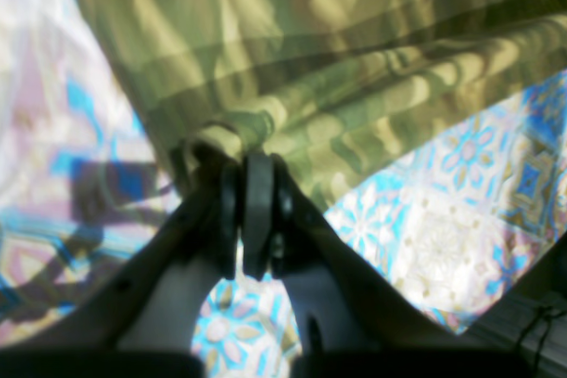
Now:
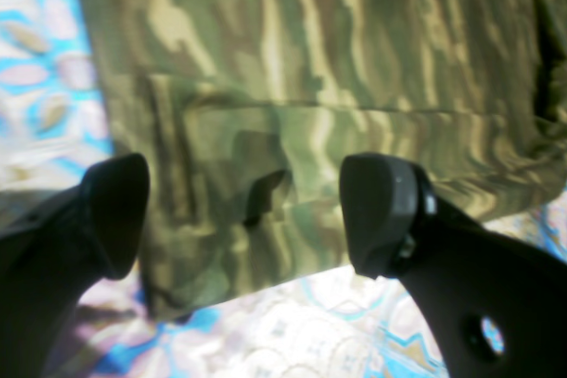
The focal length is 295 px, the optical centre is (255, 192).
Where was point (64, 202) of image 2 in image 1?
on the gripper
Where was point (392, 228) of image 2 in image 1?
on the gripper
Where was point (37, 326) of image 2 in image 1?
on the gripper
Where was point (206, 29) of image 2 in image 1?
out of view
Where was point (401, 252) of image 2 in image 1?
on the gripper
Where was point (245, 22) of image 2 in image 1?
out of view
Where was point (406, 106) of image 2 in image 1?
out of view
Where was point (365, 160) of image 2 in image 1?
on the gripper
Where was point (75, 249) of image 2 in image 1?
on the gripper
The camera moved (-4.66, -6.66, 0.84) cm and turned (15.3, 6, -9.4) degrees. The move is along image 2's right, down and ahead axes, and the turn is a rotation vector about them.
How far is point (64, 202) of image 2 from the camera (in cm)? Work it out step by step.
Match in image 1: it moves with the camera, so can't triangulate
Estimated depth ≈ 7.0 cm
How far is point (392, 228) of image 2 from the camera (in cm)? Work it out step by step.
Match in image 1: it moves with the camera, so can't triangulate
Estimated depth ≈ 7.0 cm
